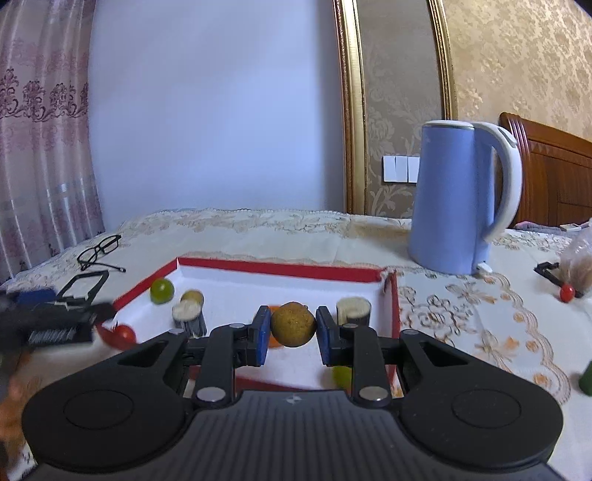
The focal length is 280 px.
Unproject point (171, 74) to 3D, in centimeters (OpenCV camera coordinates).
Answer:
(-51.5, -73.0, 92.4)

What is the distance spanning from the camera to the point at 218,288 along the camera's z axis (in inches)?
15.00

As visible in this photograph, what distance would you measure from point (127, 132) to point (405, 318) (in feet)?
4.311

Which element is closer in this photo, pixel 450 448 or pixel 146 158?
pixel 450 448

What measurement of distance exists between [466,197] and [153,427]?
420 mm

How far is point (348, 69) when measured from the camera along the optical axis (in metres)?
0.762

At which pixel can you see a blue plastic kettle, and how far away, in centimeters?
(450,200), 35.2 centimeters

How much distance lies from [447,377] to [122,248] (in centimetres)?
68.9

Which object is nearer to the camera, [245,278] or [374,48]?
[245,278]

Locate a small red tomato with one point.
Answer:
(567, 293)

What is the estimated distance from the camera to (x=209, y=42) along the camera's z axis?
86.1cm

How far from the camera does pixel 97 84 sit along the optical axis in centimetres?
95.2

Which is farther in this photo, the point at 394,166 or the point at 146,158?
the point at 146,158

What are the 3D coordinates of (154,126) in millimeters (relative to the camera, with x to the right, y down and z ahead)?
(-602, -525, 1012)

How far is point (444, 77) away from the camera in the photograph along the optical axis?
2.357 ft

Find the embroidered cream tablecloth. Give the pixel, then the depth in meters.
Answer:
[463,315], 0.279 meters

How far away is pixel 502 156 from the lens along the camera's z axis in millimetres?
272

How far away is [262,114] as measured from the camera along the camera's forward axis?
95.5 centimetres

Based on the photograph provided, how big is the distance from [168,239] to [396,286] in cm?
51.1

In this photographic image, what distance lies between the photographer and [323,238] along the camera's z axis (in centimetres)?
54.9
